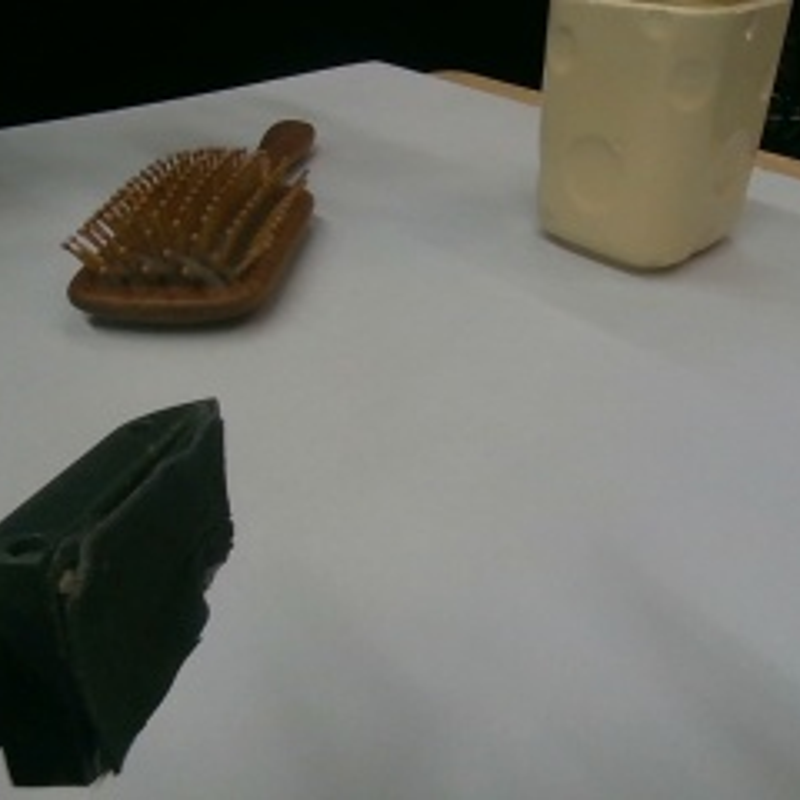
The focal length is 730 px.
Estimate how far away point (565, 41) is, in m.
0.299
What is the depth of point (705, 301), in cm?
31.3
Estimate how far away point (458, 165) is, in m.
0.451
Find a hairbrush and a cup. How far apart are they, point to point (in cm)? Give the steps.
Hairbrush: pixel (185, 248), depth ≈ 29.1 cm
Cup: pixel (661, 65), depth ≈ 27.5 cm
Offset in the image plane ≈ 19.9 cm
Depth offset = 29.1 − 27.5 = 1.6 cm
Total distance = √(offset in the image plane² + depth offset²) = √(19.9² + 1.6²) = 20.0 cm
